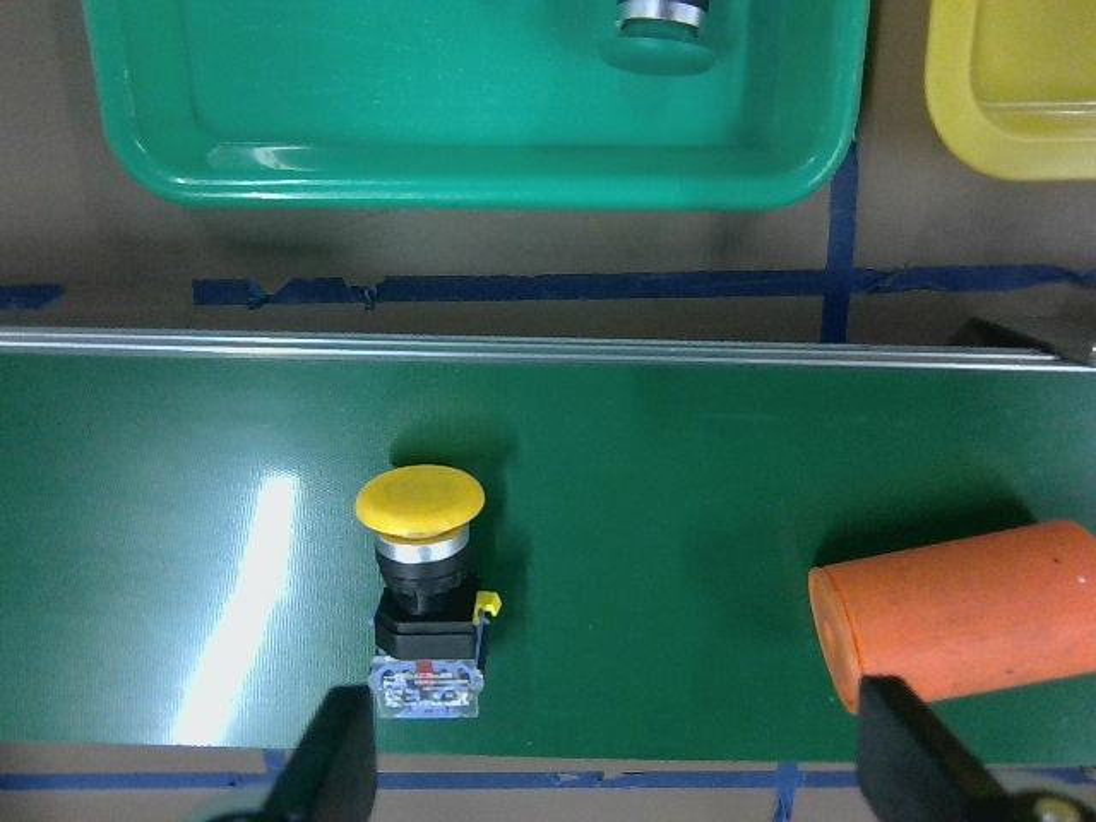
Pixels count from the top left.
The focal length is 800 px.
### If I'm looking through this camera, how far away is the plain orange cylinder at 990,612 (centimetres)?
23.2 centimeters.

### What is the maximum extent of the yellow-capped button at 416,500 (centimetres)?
3.8 centimeters.

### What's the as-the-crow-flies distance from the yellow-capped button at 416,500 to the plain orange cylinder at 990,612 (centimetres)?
17.2 centimeters.

